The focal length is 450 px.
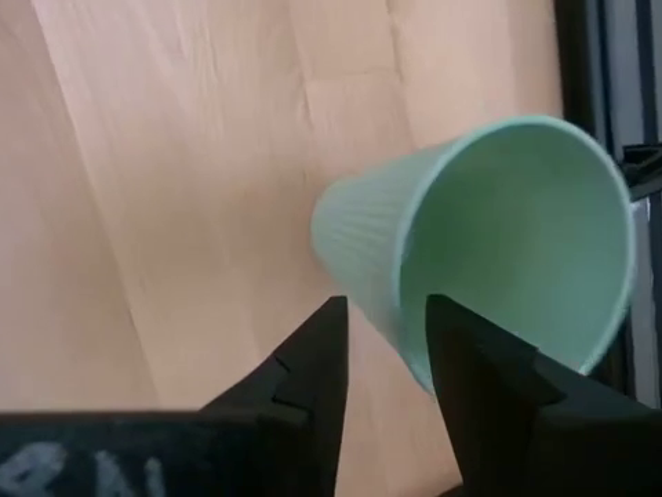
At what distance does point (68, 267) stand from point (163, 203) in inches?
1.70

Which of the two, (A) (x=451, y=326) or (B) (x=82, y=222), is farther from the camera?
(B) (x=82, y=222)

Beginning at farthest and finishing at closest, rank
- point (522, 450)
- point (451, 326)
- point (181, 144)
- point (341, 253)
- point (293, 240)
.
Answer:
point (293, 240) > point (181, 144) > point (341, 253) > point (451, 326) > point (522, 450)

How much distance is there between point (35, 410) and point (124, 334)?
4.3 centimetres

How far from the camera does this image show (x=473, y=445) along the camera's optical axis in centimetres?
7.7

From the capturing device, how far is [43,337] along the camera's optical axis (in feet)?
0.577

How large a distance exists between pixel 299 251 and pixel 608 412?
0.517 feet

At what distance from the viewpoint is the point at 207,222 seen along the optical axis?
0.628 ft

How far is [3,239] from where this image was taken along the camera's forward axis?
0.550 feet

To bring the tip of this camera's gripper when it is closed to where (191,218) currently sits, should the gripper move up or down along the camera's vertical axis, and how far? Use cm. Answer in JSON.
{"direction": "up", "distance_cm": 3.0}

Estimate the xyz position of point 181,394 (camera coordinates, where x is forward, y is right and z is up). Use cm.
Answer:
(19.6, -6.5, -6.3)

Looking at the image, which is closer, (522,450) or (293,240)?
(522,450)

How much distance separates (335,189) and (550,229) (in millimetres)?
87

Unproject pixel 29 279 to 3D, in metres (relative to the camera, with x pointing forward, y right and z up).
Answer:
(0.172, -0.115, -0.012)

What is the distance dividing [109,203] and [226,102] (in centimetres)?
6.2

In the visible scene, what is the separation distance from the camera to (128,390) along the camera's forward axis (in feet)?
0.619

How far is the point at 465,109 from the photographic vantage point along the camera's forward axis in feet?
0.740

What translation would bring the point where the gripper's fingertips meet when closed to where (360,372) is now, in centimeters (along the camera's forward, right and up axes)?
(11.4, 0.2, -4.3)

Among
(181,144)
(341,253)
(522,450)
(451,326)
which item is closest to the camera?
(522,450)

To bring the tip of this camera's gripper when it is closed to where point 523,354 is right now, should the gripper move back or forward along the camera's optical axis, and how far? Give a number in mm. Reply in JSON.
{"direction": "back", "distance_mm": 32}

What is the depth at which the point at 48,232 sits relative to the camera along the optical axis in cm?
17.2

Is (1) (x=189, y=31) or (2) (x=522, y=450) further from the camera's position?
(1) (x=189, y=31)

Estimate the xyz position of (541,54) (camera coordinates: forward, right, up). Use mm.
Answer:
(236, 113, 104)

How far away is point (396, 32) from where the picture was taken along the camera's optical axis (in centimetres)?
20.8

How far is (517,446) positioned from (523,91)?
8.65 inches

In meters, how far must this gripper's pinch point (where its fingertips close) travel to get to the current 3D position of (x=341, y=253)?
0.057

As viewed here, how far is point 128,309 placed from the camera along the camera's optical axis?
0.185m
